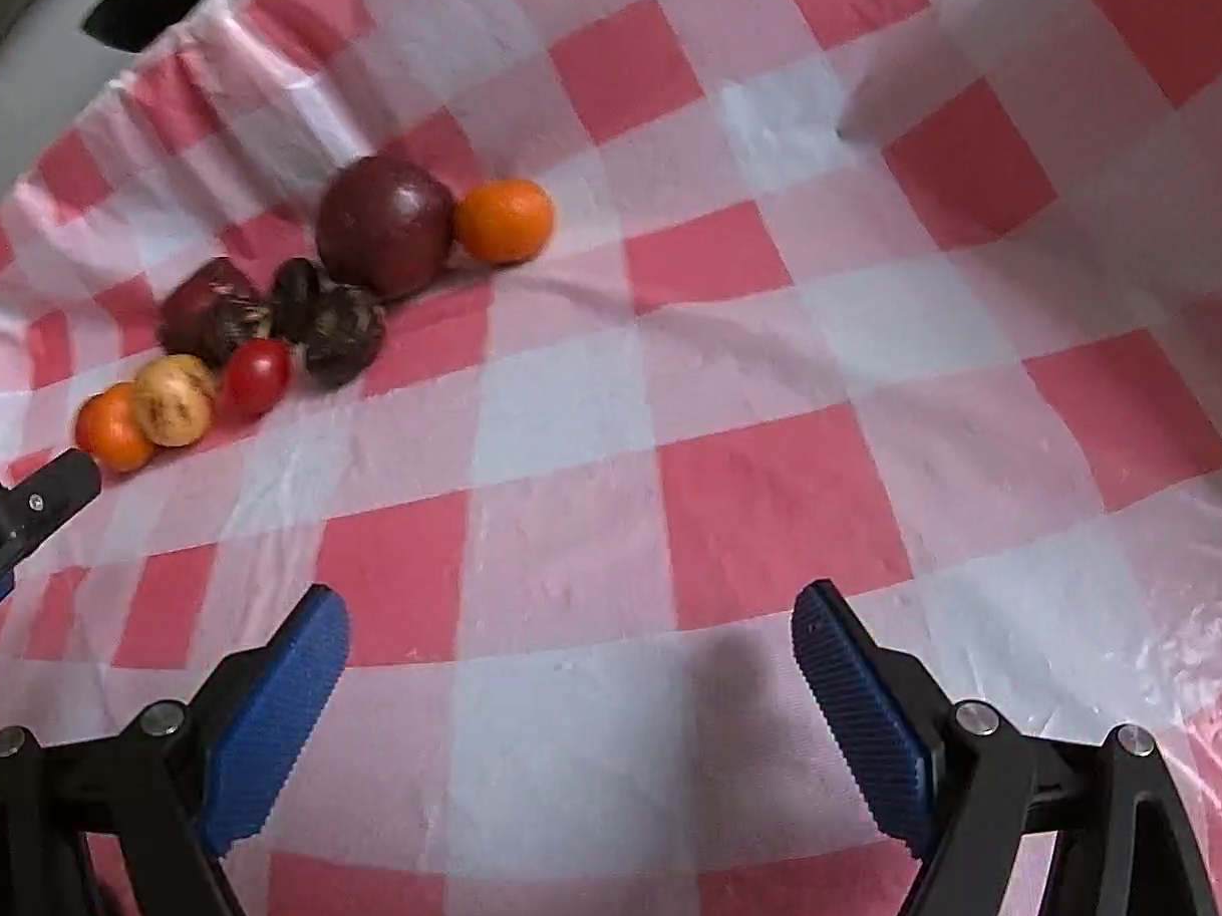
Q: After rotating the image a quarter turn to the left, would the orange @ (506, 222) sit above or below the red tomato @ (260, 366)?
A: above
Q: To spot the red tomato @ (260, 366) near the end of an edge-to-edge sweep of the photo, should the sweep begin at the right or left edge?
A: right
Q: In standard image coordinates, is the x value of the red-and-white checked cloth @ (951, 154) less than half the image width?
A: no
